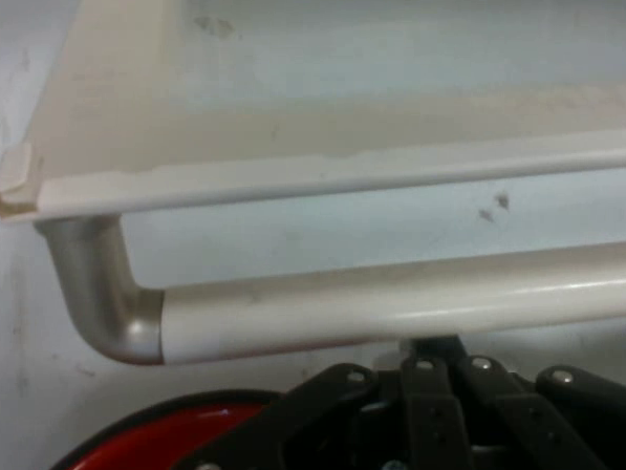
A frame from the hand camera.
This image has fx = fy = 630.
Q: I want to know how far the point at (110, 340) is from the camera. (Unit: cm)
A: The point at (110, 340) is at a depth of 16.2 cm.
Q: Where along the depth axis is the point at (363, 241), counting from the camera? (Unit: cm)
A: The depth of the point at (363, 241) is 29.8 cm.
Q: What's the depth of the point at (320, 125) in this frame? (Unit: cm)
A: Looking through the camera, the point at (320, 125) is about 15.1 cm away.
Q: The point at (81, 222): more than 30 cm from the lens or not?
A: No.
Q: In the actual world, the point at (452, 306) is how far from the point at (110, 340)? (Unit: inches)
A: In the real scene, the point at (452, 306) and the point at (110, 340) are separated by 3.5 in, point to point.
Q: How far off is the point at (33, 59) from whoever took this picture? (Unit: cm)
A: From the lens, the point at (33, 59) is about 33.8 cm away.
